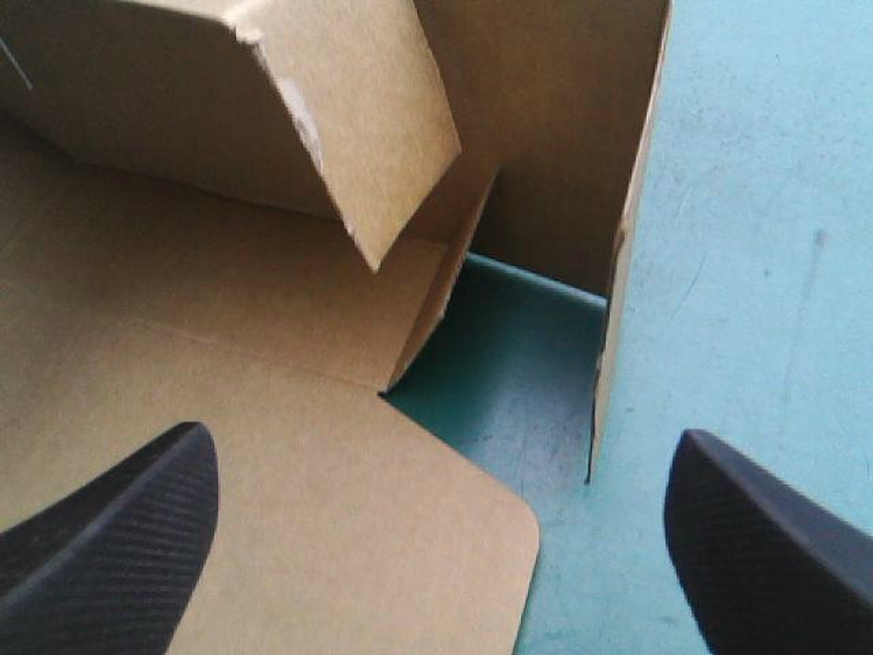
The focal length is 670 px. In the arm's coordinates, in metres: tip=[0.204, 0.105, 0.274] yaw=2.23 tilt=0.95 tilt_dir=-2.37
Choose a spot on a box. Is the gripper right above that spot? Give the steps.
Box: at (186, 280)
Where the gripper would land: (502, 626)
Gap right in the image ≈ -0.175 m
Gap up in the image ≈ 0.180 m
Image right, in the arm's axes = (cos(yaw), sin(yaw)) = (cos(2.23), sin(2.23)) = (-0.612, 0.790)
Image up, in the arm's axes = (-sin(yaw), cos(yaw)) = (-0.790, -0.612)
Move = gap right × image right + gap up × image up = -0.175 × (-0.612, 0.790) + 0.180 × (-0.790, -0.612) = (-0.035, -0.248) m
Goal = tip + move = (0.204, 0.105) + (-0.035, -0.248) = (0.169, -0.143) m
Length of the move = √((-0.035)² + (-0.248)²) = 0.250 m
Lined up (within 0.02 m)? 0.250 ≥ 0.02, so no
